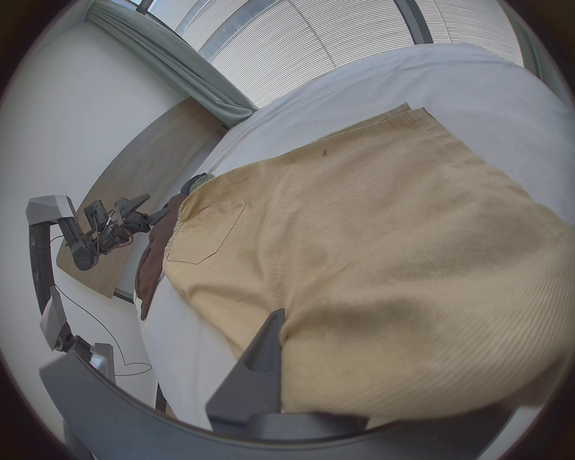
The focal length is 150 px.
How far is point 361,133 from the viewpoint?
5.58 inches

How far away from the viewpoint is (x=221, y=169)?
48.8 cm

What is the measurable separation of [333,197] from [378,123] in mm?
105

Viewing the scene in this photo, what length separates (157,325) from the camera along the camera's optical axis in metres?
0.24

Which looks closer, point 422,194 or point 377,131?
point 422,194

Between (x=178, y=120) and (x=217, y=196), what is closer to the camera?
(x=217, y=196)

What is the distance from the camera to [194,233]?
0.745 ft

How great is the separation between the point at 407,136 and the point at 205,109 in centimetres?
152.5

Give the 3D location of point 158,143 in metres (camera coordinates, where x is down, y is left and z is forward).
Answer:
(-0.576, 0.842, 0.752)

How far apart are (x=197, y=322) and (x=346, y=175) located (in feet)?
0.81

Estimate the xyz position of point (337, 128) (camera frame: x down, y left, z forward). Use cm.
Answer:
(-15.6, -7.8, 20.5)

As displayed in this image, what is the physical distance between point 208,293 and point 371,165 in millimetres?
183

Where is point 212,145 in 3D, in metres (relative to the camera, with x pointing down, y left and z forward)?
(-0.685, 0.591, 1.081)

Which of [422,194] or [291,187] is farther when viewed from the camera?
[291,187]

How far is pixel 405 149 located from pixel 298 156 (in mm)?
125

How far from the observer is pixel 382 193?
103 millimetres

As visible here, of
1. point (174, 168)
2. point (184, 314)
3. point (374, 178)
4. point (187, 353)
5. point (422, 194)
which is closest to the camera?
point (422, 194)

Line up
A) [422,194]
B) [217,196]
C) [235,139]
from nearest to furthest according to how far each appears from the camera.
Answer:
[422,194] → [217,196] → [235,139]

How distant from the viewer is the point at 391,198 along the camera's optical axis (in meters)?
0.10

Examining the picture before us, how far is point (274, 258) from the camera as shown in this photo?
4.63 inches

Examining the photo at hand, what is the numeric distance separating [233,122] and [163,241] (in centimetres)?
114.0

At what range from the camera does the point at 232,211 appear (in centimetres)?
21.2

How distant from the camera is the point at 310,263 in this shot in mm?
105
